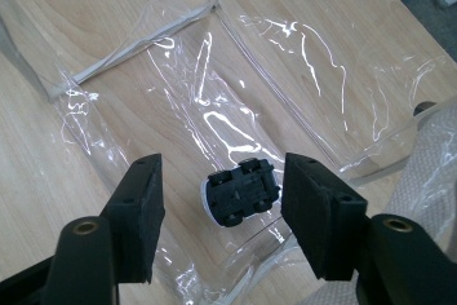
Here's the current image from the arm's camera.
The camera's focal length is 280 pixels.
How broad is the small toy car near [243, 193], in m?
I'd estimate 0.038m.
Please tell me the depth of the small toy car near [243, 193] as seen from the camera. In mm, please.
It's about 216mm away.
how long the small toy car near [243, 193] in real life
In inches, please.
close to 2.3in
